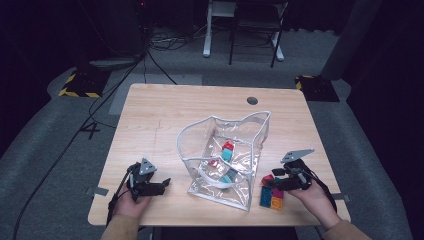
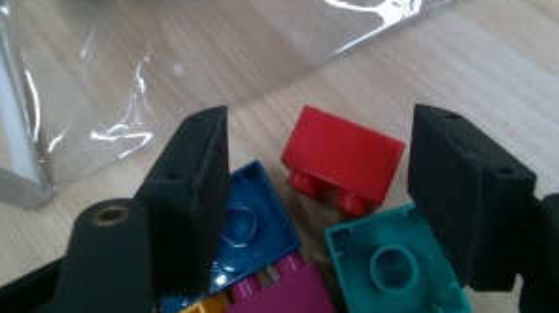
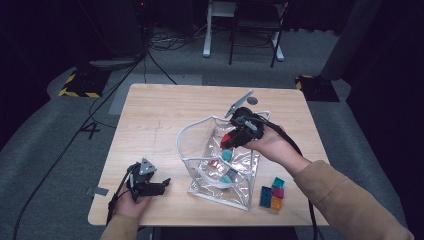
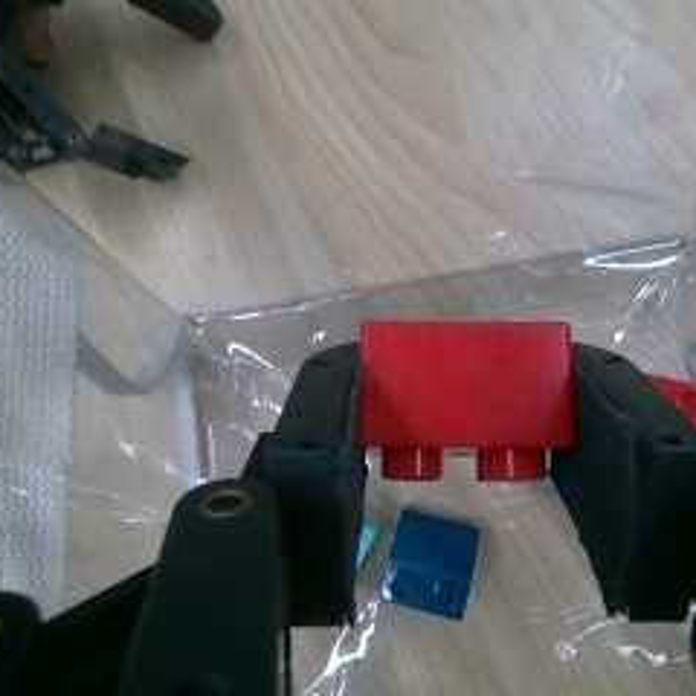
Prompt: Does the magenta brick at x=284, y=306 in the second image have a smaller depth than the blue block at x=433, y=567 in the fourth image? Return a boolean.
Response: true

